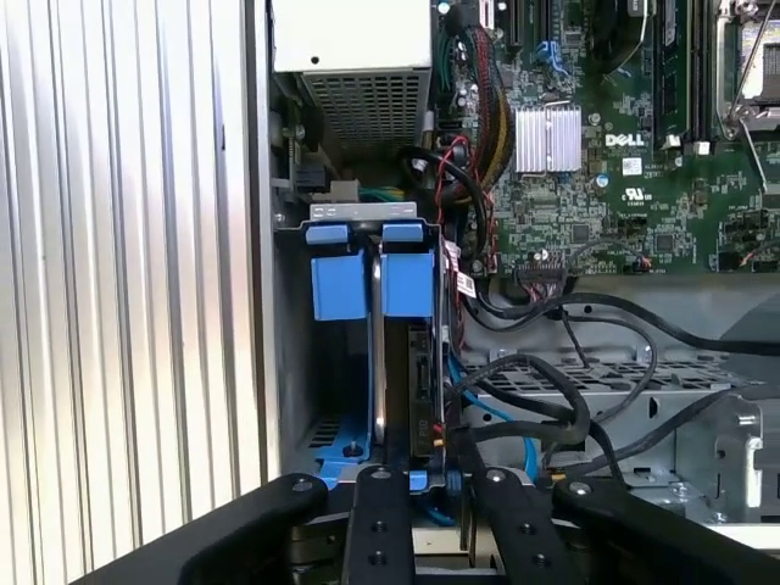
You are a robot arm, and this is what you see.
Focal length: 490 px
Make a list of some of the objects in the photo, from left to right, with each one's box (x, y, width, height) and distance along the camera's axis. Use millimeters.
- corrugated metal panel: [0, 0, 261, 584]; 359 mm
- black cable: [396, 146, 87, 61]; 274 mm
- black cable: [397, 146, 91, 105]; 273 mm
- black cable: [461, 27, 39, 163]; 264 mm
- black cable: [463, 296, 55, 37]; 342 mm
- black cable: [466, 27, 48, 164]; 273 mm
- green motherboard: [472, 1, 308, 274]; 335 mm
- black cable: [475, 280, 59, 41]; 341 mm
- silver heatsink: [516, 105, 65, 68]; 327 mm
- black cable: [563, 386, 217, 91]; 238 mm
- black cable: [563, 238, 82, 42]; 328 mm
- black cable: [569, 316, 90, 107]; 259 mm

